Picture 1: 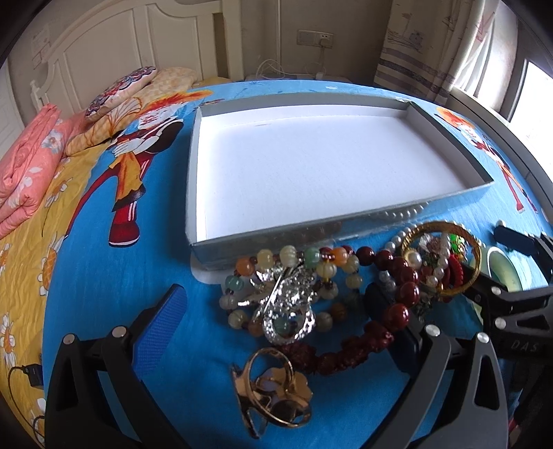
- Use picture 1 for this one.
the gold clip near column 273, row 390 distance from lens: 8 cm
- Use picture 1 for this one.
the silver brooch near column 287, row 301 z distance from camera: 9 cm
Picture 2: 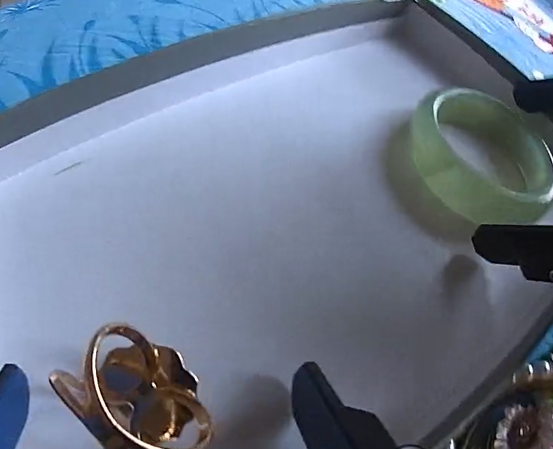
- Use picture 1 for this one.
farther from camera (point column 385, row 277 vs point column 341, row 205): point column 341, row 205
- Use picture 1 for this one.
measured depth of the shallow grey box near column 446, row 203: 13 cm
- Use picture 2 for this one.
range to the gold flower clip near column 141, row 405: 11 cm
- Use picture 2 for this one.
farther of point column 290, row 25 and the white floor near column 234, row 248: point column 290, row 25
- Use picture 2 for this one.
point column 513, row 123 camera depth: 20 cm
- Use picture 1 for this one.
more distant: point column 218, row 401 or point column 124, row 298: point column 124, row 298
